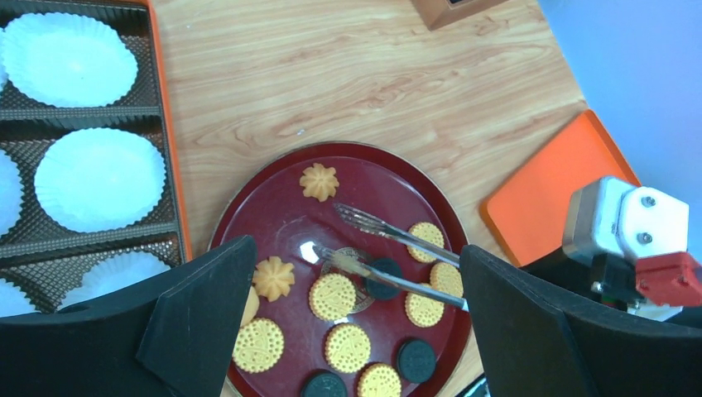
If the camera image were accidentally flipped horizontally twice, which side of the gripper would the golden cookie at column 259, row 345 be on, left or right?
left

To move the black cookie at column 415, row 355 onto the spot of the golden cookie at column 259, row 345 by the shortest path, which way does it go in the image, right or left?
left

